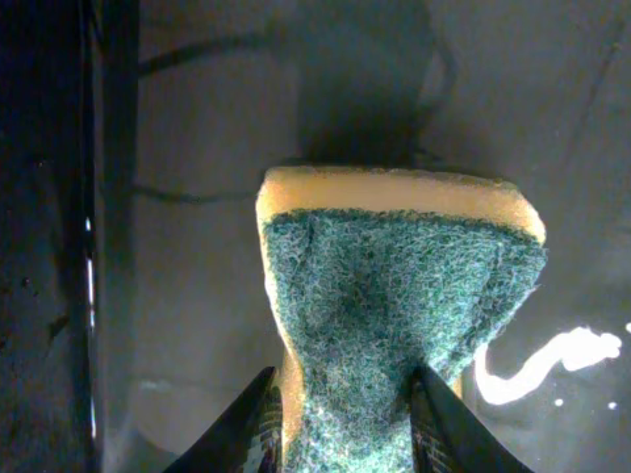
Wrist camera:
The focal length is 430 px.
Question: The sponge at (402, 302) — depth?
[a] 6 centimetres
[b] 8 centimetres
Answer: b

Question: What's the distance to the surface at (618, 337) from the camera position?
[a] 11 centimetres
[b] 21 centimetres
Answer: a

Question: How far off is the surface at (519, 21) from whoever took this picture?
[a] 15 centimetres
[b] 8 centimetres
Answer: b

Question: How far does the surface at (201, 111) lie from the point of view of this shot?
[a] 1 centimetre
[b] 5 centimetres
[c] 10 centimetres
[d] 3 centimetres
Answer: c

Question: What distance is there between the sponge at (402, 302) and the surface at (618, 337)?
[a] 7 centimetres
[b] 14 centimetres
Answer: a

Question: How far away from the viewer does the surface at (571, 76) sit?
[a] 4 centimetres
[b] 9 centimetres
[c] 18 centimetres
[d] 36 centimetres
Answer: b

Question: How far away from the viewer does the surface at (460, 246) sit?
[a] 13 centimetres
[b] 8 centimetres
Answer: b

